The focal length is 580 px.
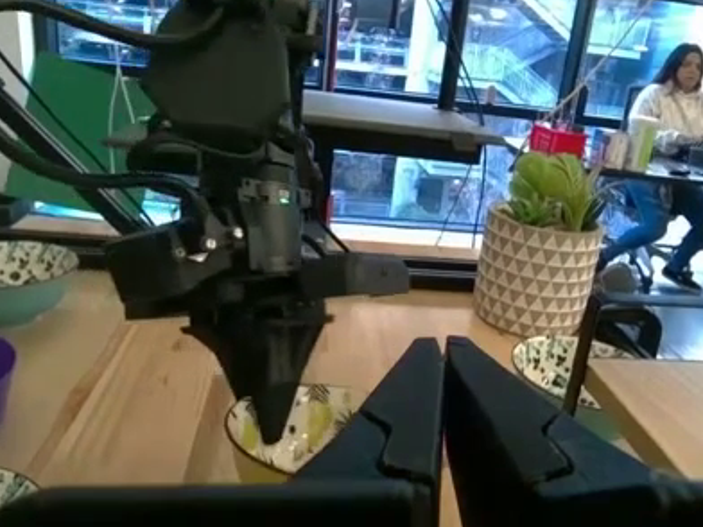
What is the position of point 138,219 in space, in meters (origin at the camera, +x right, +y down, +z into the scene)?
(-0.251, -0.052, 0.705)

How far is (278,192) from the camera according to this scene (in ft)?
0.999

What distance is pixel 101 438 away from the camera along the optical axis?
1.358ft

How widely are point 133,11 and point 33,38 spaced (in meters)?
0.527

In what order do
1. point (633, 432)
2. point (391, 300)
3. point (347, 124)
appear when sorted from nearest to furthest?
point (633, 432) → point (391, 300) → point (347, 124)

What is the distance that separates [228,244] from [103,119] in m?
3.045

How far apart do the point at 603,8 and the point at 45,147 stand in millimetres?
3489

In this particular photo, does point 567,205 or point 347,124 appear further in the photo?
point 347,124

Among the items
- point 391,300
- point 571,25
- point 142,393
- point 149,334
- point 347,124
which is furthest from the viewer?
point 571,25

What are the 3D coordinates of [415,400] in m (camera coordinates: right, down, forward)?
(0.008, 0.018, 0.076)

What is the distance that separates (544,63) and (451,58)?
208.4cm

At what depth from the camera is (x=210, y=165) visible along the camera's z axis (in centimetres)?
28.8

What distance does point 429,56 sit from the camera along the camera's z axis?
3.244m

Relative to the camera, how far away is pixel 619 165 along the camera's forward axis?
2.325 meters

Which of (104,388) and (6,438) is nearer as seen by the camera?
(6,438)

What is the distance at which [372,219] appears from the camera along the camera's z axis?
3.405 m

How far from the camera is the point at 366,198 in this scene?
3372mm

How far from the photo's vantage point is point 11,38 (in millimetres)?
2901

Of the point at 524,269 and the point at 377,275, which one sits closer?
the point at 377,275

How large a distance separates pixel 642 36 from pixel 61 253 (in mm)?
3659

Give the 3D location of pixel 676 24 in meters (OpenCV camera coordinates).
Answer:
(1.941, -1.429, 3.302)

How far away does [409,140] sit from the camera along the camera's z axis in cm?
120.0

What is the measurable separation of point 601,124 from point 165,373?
3553 mm
